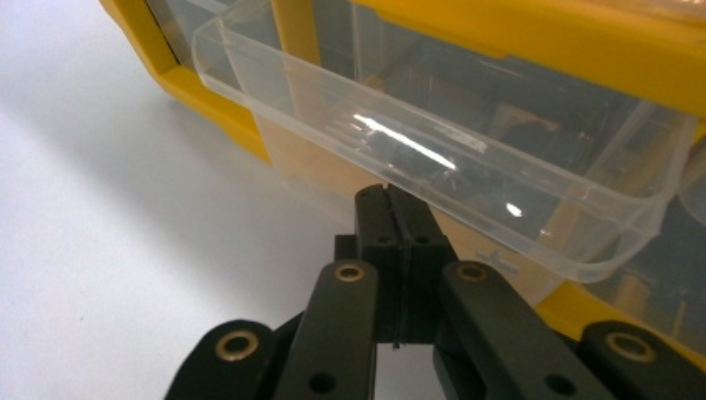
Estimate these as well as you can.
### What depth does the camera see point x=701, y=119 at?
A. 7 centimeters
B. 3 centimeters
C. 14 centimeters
A

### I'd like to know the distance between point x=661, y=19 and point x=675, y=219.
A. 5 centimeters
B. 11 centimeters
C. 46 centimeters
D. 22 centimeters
A

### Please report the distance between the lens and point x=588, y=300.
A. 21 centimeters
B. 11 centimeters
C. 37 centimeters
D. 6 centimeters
B

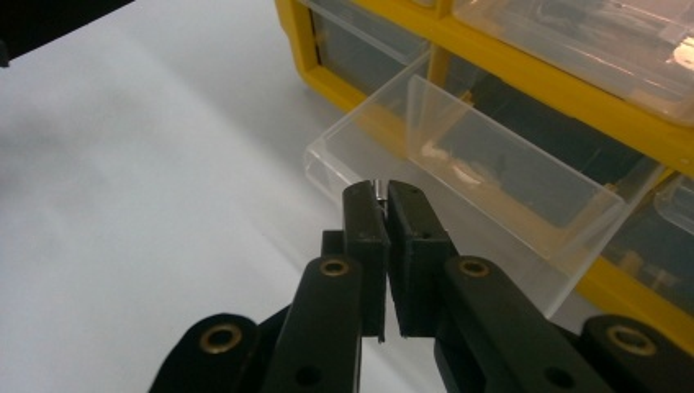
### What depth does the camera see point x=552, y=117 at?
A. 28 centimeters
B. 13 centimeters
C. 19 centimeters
C

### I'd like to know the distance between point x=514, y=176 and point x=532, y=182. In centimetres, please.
1 centimeter

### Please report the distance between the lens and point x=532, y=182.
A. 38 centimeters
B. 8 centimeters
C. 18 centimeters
C

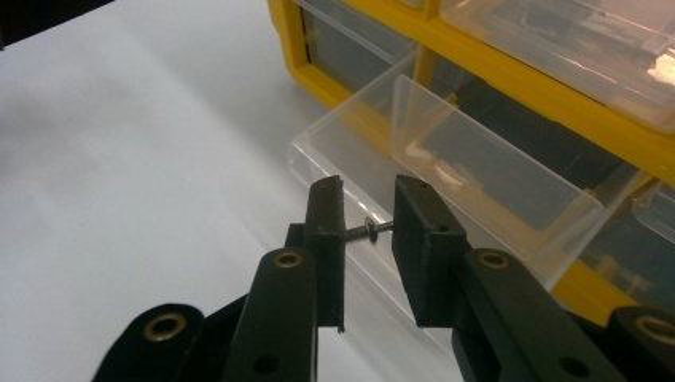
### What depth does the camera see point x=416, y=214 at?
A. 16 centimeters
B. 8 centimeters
B

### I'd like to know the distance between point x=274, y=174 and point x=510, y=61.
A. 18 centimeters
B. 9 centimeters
A

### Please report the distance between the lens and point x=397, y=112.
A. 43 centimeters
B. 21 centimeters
B

